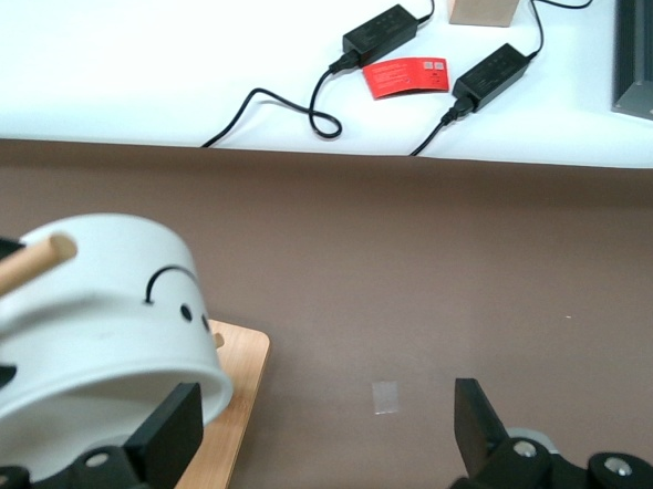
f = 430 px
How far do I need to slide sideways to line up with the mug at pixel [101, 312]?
left by 8.7cm
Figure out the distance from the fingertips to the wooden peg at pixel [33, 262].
10.8cm
